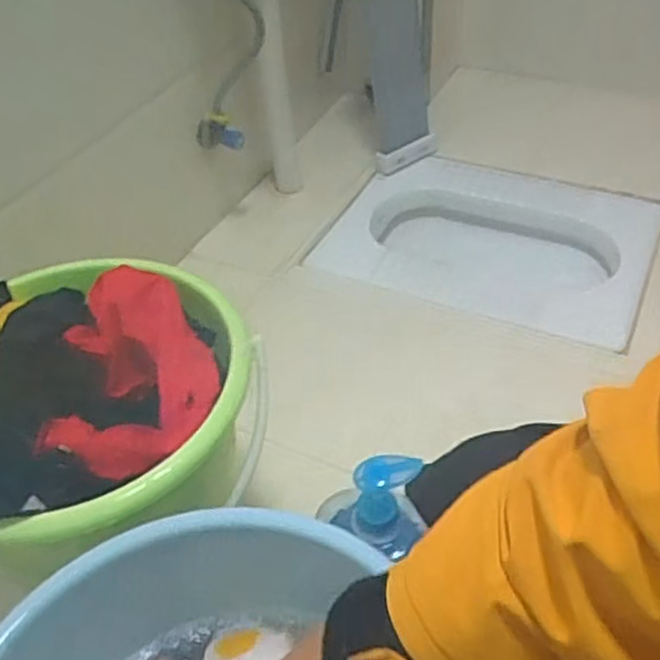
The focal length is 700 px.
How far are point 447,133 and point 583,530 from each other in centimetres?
131.3

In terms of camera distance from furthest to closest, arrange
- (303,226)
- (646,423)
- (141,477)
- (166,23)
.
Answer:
(303,226) → (166,23) → (141,477) → (646,423)

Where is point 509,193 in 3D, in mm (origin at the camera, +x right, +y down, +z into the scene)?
(329, -249, 1282)

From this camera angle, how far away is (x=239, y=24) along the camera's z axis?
1080mm

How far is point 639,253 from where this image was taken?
1.155m

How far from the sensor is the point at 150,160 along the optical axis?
1.160m

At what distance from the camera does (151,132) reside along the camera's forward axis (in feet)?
3.726

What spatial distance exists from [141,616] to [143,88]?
0.762 metres

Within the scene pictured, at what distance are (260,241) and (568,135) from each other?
0.741 m

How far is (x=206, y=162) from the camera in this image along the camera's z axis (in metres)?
1.219

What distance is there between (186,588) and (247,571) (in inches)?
2.69

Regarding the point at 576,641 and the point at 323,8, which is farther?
the point at 323,8

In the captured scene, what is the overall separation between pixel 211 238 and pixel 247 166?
163 mm

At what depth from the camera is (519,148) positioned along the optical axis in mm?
1512

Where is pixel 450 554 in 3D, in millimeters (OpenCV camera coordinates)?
(53, 100, 311)

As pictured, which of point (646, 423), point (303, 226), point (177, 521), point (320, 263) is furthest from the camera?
point (303, 226)

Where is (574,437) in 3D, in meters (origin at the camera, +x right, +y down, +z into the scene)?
(0.110, 0.048, 0.314)

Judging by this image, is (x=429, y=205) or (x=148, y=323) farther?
(x=429, y=205)

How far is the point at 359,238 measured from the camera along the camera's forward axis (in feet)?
4.042

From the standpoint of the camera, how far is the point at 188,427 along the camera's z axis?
586 mm

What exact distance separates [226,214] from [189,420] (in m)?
0.737

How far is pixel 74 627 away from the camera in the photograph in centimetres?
74.1

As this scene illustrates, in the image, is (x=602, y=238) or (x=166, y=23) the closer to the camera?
(x=166, y=23)
